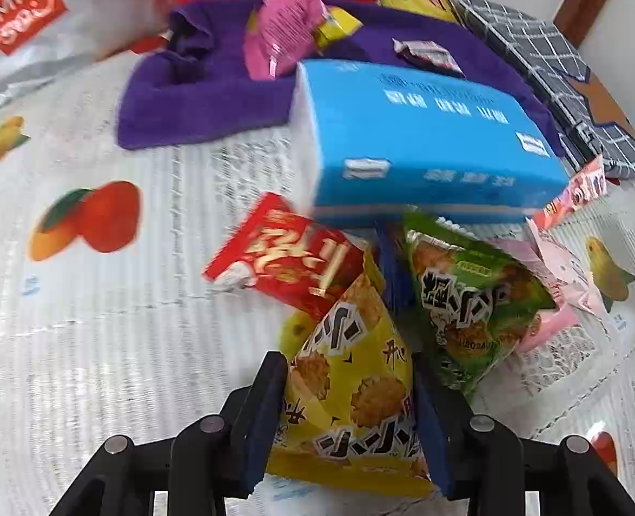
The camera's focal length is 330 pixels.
Query: What's the range from the camera to the yellow snack bag at (x=352, y=388)?
a) 136 mm
b) 91 mm
Result: b
Query: Give the depth of the red packet at (x=287, y=258) relative to the camera.
a) 472 mm
b) 862 mm
c) 142 mm
d) 259 mm
Result: c
Query: Estimate how far from the lens the spot at (x=145, y=180) is.
a) 84 mm
b) 18 mm
c) 180 mm
d) 39 mm
Result: c
Query: what depth is the blue tissue box at (x=428, y=144) at
a) 237 mm
b) 139 mm
Result: b
Query: distance camera the pink packet at (x=547, y=323)
a) 274 mm
b) 144 mm
Result: b
Query: Give the depth of the green snack bag at (x=465, y=306) relative to the camera.
a) 242 mm
b) 56 mm
c) 116 mm
d) 27 mm
Result: c
Query: What's the depth to the fruit-and-bird printed cloth at (x=81, y=333)?
a) 131 mm
b) 86 mm
Result: a
Query: Determine the distance from the blue tissue box at (x=428, y=144) to the fruit-and-bird printed cloth at (x=81, y=333).
a) 603 mm
b) 188 mm
c) 337 mm
Result: b
